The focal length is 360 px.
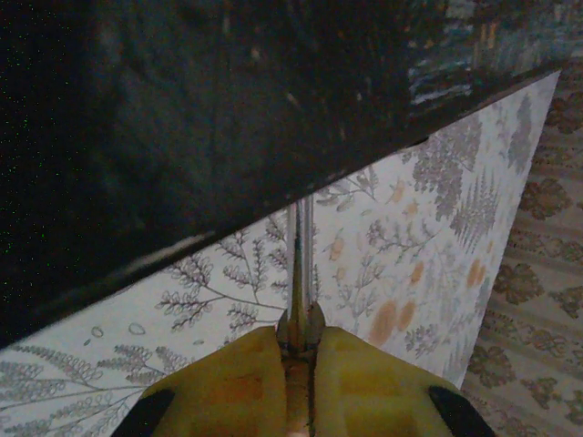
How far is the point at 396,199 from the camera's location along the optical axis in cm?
24.2

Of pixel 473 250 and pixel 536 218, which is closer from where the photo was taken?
pixel 473 250

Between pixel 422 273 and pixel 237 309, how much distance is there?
20.5 cm

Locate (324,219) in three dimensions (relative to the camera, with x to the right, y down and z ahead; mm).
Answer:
(16, 0, 188)

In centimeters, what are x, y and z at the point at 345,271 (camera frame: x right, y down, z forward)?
(3.1, 3.2, 21.5)

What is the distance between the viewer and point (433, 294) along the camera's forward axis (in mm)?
342

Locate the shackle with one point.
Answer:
(300,249)

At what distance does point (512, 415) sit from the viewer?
1.759ft

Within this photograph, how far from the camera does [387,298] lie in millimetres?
268

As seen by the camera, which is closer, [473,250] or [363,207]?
[363,207]

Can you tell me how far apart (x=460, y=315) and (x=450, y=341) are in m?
0.035

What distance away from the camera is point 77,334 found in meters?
0.109

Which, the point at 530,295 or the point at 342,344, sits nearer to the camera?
the point at 342,344

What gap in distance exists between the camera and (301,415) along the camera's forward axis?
0.084m

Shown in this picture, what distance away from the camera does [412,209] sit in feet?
0.862

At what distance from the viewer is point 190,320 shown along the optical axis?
140mm

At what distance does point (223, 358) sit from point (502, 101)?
392 millimetres

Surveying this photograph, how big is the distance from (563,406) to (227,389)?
24.97 inches
